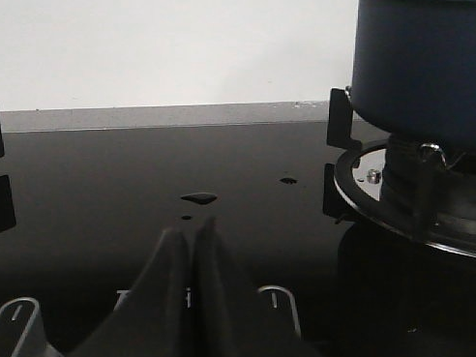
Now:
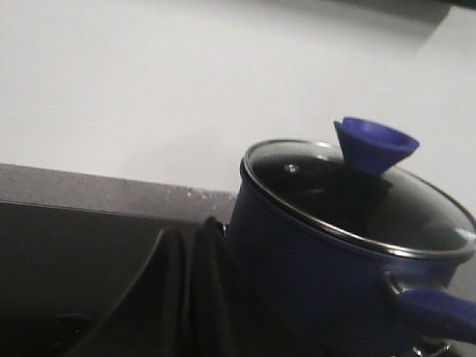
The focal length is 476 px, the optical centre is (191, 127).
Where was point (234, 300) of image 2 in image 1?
on the gripper
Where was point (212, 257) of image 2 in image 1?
on the gripper
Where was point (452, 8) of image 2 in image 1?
out of view
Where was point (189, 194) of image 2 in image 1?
[297, 106]
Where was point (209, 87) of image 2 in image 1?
out of view
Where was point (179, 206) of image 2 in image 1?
[289, 115]
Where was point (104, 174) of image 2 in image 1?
[204, 104]
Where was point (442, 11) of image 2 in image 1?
out of view
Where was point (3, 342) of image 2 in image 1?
[135, 222]
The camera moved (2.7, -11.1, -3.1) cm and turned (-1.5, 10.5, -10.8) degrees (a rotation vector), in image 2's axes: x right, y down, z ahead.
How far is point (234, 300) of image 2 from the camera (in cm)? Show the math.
In image 1: it moves with the camera, so can't triangulate
Estimated depth ≈ 7.1 cm
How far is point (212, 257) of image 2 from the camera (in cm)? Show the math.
In image 1: it moves with the camera, so can't triangulate
Estimated depth ≈ 8.7 cm
